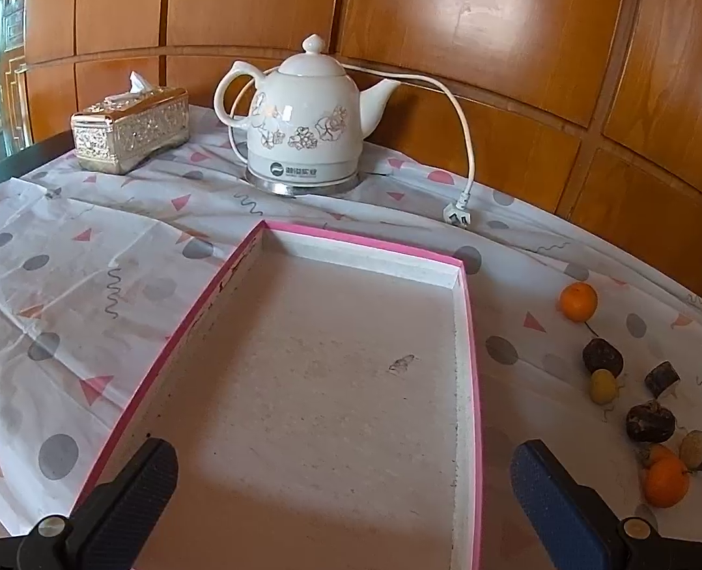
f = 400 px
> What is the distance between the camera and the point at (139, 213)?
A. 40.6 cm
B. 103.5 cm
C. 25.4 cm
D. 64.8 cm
A
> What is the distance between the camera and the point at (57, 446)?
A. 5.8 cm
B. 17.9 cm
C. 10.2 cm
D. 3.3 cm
B
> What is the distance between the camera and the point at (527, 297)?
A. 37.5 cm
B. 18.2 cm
A
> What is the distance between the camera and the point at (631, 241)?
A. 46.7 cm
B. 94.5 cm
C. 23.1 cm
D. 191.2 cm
A
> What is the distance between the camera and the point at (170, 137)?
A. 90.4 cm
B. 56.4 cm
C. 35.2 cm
B
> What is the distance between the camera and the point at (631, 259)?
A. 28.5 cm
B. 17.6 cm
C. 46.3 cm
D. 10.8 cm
C
